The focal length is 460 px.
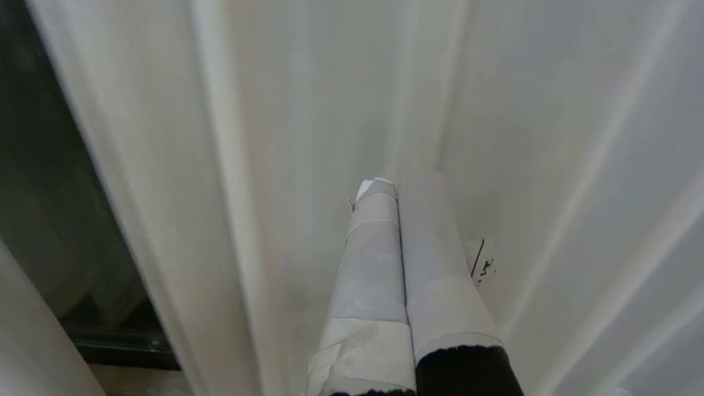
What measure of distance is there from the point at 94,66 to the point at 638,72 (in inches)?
20.71

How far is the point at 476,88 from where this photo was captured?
19.25 inches

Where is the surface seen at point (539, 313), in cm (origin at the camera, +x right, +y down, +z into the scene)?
(29.6, 18.2, 70.6)

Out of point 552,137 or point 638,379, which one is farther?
point 638,379

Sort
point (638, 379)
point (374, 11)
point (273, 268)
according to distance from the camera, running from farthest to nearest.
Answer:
point (638, 379) → point (273, 268) → point (374, 11)

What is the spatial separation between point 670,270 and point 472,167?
36.4 cm

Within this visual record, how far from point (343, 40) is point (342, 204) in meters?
0.214

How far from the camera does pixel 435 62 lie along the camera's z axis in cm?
46.0

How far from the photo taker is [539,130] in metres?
0.516

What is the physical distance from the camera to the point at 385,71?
47.2cm

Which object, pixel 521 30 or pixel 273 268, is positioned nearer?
pixel 521 30

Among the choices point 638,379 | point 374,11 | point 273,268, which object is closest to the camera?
point 374,11

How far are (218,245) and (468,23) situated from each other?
41.9 centimetres

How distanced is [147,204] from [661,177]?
0.605 meters

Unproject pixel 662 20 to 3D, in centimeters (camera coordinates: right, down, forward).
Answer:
(29.0, -16.6, 42.3)

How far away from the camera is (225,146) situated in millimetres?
465

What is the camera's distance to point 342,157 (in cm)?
54.1

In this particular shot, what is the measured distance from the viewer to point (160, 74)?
0.454m

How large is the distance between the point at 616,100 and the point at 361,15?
11.16 inches

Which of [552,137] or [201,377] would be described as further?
[201,377]

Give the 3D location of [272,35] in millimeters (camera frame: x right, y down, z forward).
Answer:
(-74, -153, 437)

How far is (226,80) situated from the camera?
0.421 m

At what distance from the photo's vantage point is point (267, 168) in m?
0.532
